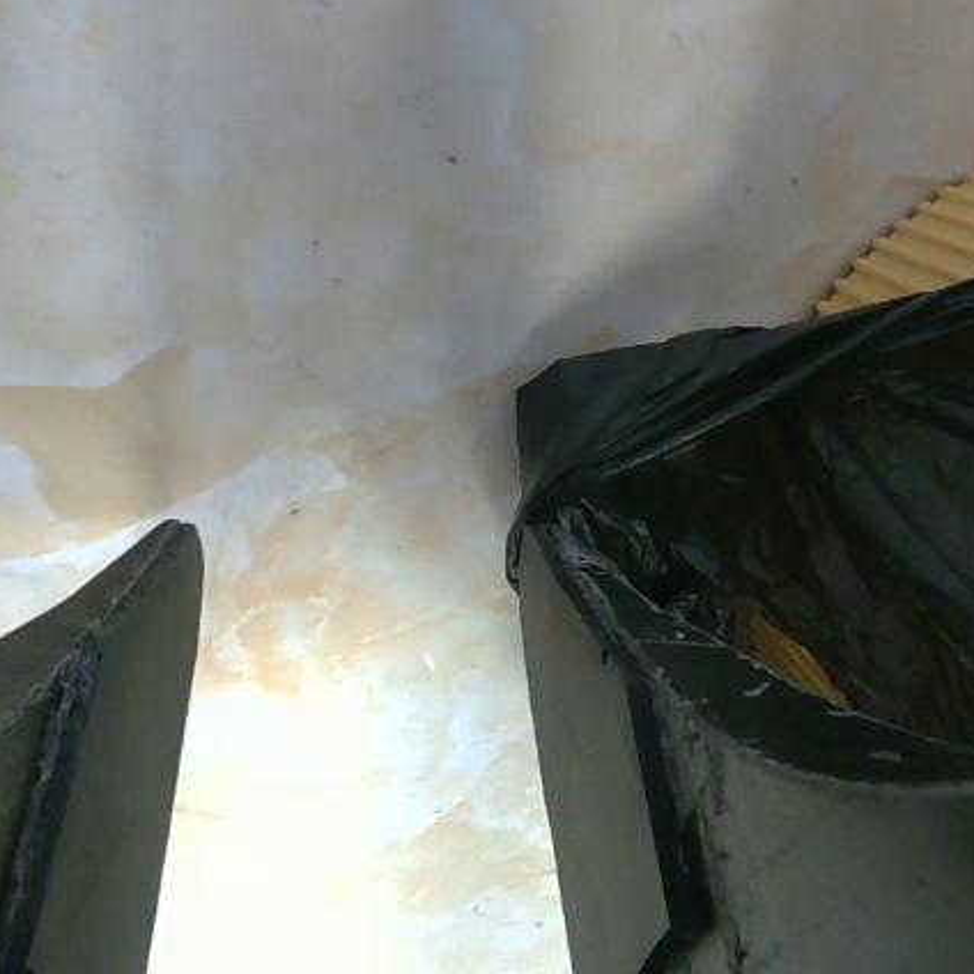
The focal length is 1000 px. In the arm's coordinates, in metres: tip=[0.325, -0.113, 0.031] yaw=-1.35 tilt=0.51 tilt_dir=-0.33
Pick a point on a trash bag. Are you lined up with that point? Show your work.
Trash bag: at (954, 492)
Where the gripper would land: (327, 493)
Gap right in the picture ≈ 0.090 m
Gap up in the picture ≈ 0.007 m
Picture right, in the arm's axes = (cos(yaw), sin(yaw)) = (cos(-1.35), sin(-1.35)) = (0.219, -0.976)
Picture up, in the arm's axes = (-sin(yaw), cos(yaw)) = (0.976, 0.219)
Move = gap right × picture right + gap up × picture up = 0.090 × (0.219, -0.976) + 0.007 × (0.976, 0.219) = (0.027, -0.086) m
New position = tip + move = (0.325, -0.113) + (0.027, -0.086) = (0.352, -0.199) m
Length of the move = √(0.027² + (-0.086)²) = 0.090 m
Lined up (within 0.02 m)? 0.090 ≥ 0.02, so no
